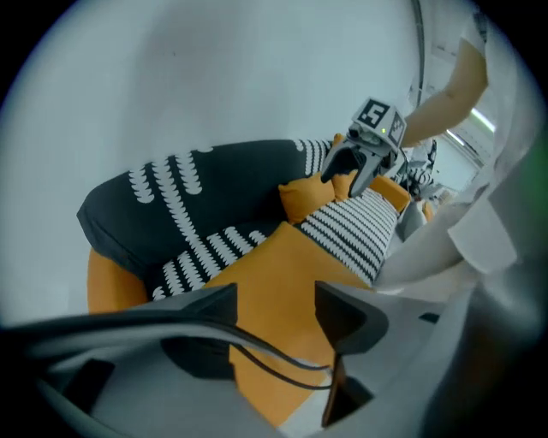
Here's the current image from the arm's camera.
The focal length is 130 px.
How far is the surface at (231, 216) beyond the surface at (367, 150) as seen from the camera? about 27.3 cm
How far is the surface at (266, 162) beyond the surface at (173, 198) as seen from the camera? about 15.8 cm
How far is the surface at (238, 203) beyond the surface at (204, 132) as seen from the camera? about 15.2 cm
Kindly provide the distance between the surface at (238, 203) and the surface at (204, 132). about 25.9 cm
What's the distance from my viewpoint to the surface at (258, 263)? about 29.3 cm
